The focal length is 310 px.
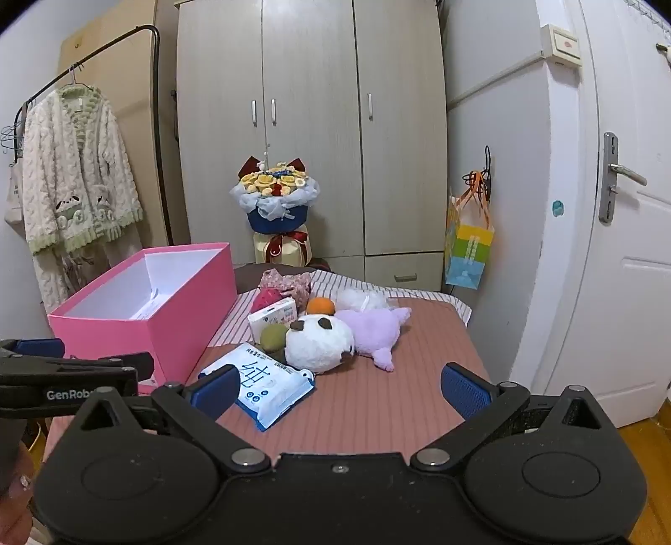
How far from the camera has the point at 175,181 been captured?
4.106 ft

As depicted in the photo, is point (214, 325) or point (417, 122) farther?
point (417, 122)

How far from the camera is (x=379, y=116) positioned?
1.023m

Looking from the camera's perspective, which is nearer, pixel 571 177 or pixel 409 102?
pixel 571 177

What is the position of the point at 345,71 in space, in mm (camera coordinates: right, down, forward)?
(24, -831, 937)

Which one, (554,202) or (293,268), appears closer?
(554,202)

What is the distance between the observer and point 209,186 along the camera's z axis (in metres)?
1.083

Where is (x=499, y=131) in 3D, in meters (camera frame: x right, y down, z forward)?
(0.456, -0.468, 0.716)

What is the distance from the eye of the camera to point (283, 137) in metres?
1.033

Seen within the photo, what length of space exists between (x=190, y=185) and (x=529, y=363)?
130.1 centimetres

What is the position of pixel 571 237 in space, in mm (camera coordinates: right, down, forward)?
(534, -135, 565)

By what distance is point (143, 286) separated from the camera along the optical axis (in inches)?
21.47

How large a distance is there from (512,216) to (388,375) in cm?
60.2

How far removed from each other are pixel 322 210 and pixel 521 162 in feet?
2.439

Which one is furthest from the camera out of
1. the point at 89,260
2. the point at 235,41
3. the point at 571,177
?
the point at 89,260

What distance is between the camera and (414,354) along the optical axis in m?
0.413

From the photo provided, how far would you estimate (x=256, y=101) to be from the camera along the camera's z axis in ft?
3.155

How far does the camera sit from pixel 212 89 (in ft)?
3.014

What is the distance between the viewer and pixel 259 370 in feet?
1.143

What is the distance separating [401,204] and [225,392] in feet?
3.839

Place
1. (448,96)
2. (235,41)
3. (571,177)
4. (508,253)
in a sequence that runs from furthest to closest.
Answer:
(448,96), (235,41), (508,253), (571,177)

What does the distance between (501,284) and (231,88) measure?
44.83 inches

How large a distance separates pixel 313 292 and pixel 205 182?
0.800 m
